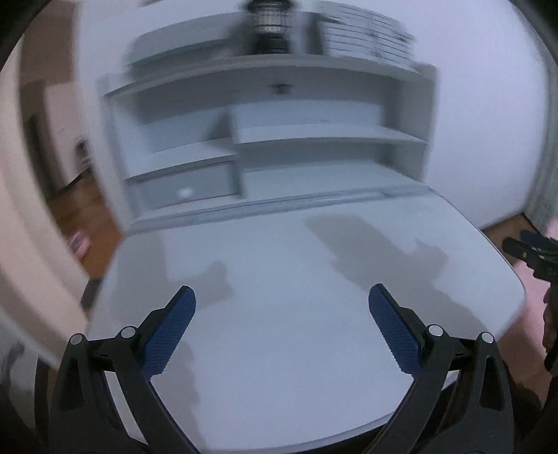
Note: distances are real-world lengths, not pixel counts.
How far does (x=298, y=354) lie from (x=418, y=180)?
542 millimetres

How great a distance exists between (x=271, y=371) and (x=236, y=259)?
0.17 meters

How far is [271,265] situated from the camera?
29.7 centimetres

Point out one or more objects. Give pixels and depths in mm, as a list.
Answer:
- small drawer (184, 188): 408 mm

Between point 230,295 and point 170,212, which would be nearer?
point 230,295

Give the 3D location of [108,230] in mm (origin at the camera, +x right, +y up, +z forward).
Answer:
(-1458, -31, 1402)

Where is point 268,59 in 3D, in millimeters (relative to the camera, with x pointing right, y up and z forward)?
(-20, 288, 287)

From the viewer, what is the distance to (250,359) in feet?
0.63

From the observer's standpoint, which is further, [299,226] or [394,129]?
[394,129]

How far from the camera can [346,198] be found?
0.43 metres

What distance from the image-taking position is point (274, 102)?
44.9 centimetres

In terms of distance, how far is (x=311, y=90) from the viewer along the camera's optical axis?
44.3 cm

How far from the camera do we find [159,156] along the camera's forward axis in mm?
425

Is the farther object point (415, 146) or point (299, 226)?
point (415, 146)

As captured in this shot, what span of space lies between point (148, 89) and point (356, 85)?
1.695ft

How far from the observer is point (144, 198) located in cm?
40.3

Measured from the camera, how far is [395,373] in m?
0.16

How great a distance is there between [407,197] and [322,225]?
9.56 inches
